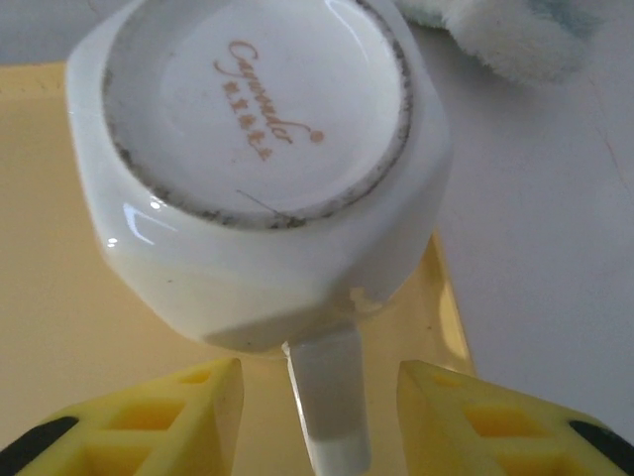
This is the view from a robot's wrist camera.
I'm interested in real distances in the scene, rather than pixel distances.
The distance of point (x=272, y=44) from point (x=533, y=217) is about 16.5 centimetres.
distance from point (x=95, y=296) to point (x=538, y=359) is roughly 18.4 centimetres
In this image, the depth of point (x=592, y=107) is roughly 20.5 centimetres.
Relative to the camera, point (x=533, y=217) sits at a depth of 18.3 centimetres.
